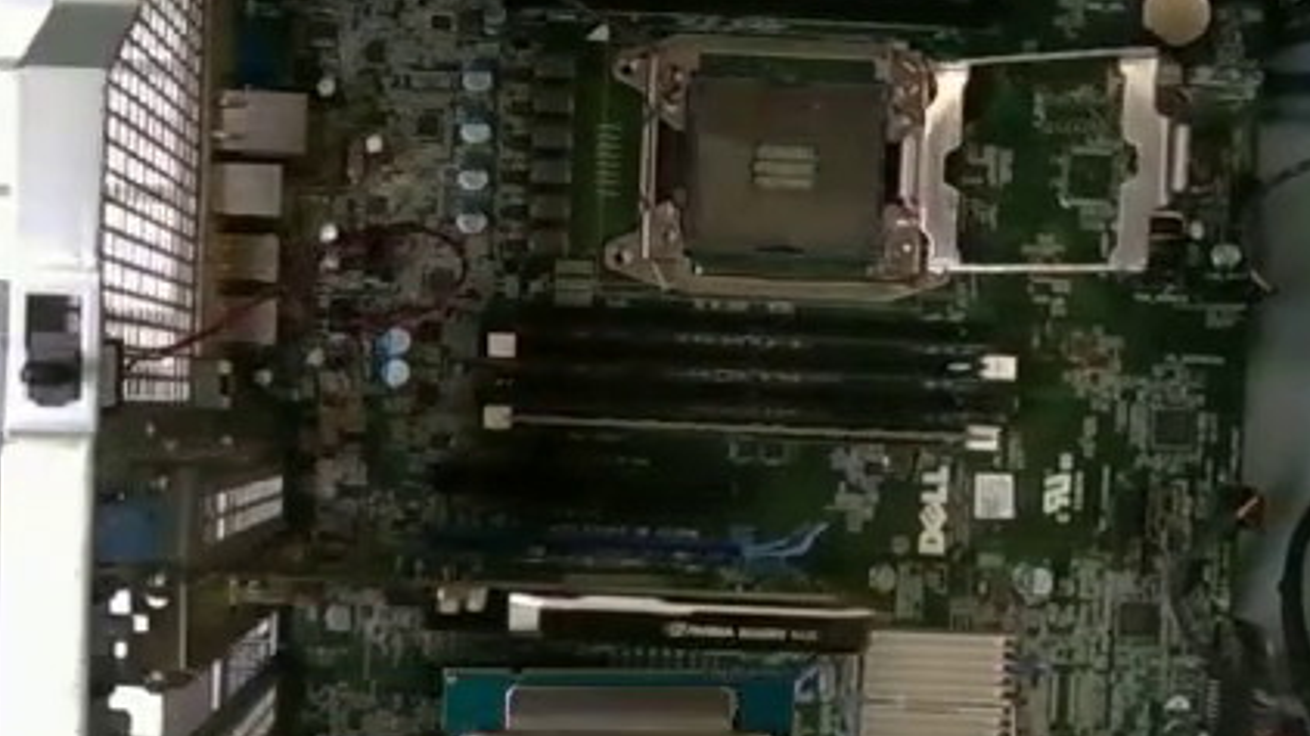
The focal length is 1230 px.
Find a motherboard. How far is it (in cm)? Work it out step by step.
Position in the image: (765, 253)
Edge pixels: (238, 354), (1237, 394)
Span in pixels = √((1237 − 238)² + (394 − 354)²) = 1000 px
Real span ≈ 29.9 cm
Depth = focal length × real span ÷ span in pixels = 1230 × 29.9 ÷ 1000 = 36.8 cm
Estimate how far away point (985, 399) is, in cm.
36.1
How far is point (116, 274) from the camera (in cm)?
27.0
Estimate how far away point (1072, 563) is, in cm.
37.0
